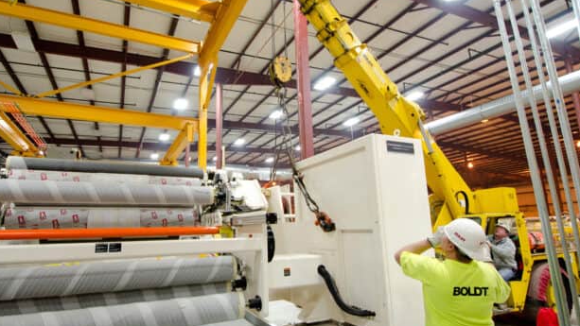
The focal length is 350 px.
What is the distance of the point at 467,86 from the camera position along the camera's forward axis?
37.2ft

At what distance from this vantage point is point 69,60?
26.7 feet

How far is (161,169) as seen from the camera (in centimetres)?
245

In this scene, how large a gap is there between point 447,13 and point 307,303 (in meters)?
6.96

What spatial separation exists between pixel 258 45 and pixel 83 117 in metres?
4.32

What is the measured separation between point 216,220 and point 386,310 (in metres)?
1.41

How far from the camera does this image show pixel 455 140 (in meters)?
16.8

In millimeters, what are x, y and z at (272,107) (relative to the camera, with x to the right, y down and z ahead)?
(-616, -1921, 11903)

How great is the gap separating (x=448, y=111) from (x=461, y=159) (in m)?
8.96

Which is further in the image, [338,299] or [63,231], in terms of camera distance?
[338,299]

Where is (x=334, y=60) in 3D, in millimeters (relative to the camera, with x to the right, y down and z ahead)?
(559, -1329, 4527)

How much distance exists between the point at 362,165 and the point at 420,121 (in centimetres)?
213

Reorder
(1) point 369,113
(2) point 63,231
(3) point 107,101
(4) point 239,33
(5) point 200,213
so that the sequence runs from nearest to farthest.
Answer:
(2) point 63,231, (5) point 200,213, (4) point 239,33, (3) point 107,101, (1) point 369,113

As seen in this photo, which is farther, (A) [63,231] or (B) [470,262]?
(B) [470,262]

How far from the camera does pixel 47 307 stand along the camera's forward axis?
1600 millimetres

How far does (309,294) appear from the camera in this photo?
10.0ft

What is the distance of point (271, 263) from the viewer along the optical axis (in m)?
2.51

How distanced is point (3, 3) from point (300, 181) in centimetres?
392

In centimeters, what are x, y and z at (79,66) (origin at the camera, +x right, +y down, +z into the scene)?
(-542, -248, 844)

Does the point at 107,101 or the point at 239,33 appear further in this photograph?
the point at 107,101

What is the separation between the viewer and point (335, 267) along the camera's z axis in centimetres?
298

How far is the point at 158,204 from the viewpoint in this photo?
2398mm

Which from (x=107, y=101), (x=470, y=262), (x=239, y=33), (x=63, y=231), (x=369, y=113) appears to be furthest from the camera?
(x=369, y=113)
